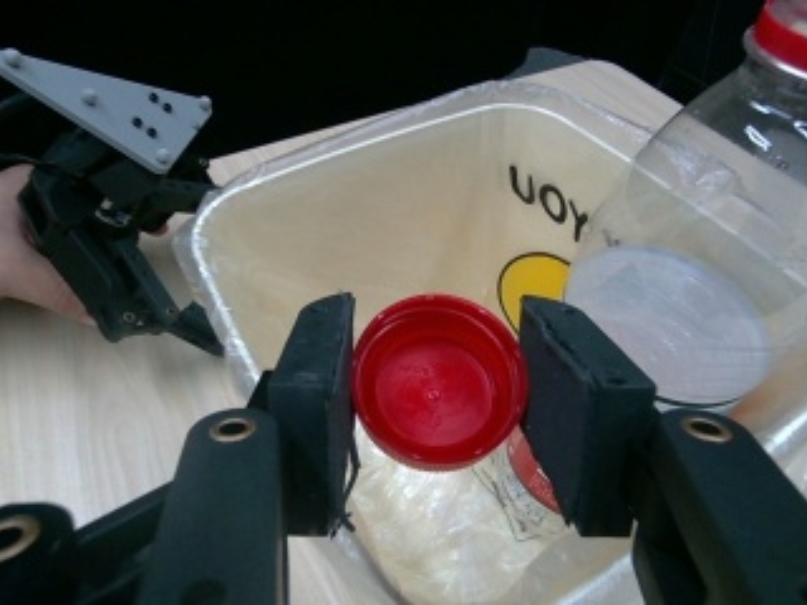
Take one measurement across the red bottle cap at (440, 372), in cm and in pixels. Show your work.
Actual size ≈ 2.8 cm
Edges: (440, 296), (440, 470)
Size in the image = 470 - 296 = 174 px
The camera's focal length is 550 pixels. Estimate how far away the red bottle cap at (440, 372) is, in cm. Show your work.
Distance = focal length × actual size / size in the image = 550 × 2.8 / 174 = 8.9 cm
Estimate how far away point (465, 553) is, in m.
0.24
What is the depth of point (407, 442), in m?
0.09
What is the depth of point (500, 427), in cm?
8.6
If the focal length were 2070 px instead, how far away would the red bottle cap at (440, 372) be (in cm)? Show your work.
Distance = focal length × actual size / size in the image = 2070 × 2.8 / 174 = 33.3 cm
